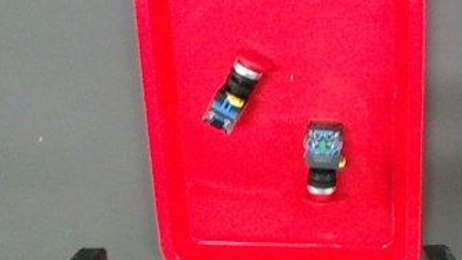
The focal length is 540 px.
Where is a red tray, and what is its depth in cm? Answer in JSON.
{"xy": [328, 17], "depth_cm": 50.9}
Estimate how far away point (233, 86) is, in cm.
49.9
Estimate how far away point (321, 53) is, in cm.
51.8
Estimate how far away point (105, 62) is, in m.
0.544
